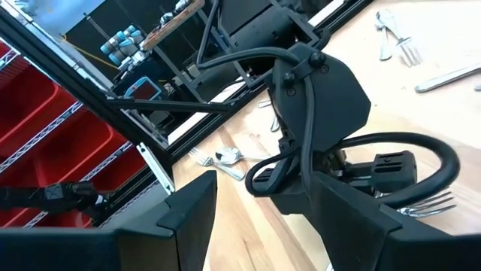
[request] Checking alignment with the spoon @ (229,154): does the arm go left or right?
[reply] Left
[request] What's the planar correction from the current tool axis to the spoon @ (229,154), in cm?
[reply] 3.7 cm left / 16.4 cm down
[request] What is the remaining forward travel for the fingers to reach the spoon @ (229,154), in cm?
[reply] ~37.9 cm
